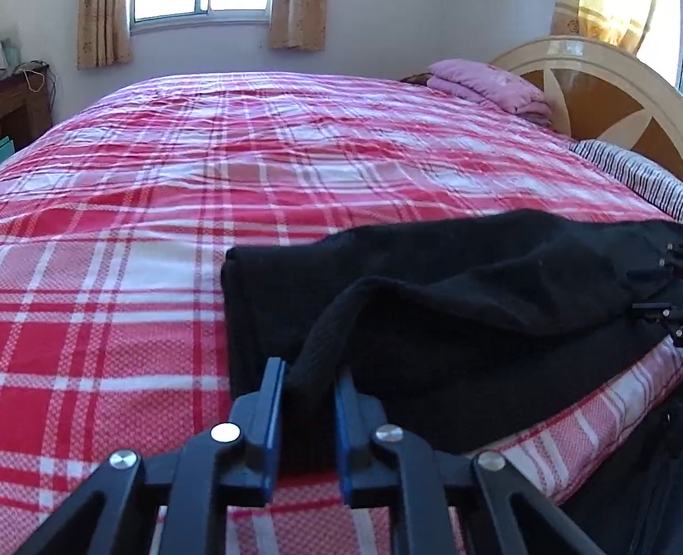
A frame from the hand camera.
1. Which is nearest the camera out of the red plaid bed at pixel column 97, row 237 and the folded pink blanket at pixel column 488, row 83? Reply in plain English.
That's the red plaid bed.
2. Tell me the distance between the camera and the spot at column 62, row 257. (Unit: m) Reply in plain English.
It's about 0.158 m away.
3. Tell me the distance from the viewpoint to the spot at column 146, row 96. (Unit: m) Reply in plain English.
0.694 m from the camera.
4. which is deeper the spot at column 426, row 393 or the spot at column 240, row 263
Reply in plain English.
The farther one is the spot at column 240, row 263.
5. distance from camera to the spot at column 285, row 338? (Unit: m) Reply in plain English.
0.154 m from the camera.
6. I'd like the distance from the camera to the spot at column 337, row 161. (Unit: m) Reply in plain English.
I'd say 0.379 m.
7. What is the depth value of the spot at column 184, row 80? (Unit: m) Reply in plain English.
Depth: 0.977 m.
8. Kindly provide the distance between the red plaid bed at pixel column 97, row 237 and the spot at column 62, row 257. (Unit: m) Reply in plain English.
Looks like 0.029 m.
